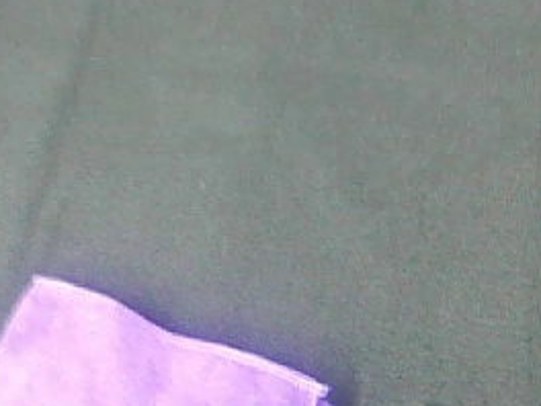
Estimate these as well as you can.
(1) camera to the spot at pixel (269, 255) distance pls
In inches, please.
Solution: about 22.4in
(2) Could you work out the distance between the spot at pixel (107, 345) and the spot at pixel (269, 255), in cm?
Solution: about 10.2cm
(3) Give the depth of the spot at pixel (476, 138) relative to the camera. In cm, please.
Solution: about 58.8cm
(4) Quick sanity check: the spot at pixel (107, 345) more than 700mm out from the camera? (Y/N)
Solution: N
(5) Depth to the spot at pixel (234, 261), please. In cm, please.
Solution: about 56.9cm
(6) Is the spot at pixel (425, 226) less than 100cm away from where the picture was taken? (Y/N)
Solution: Y
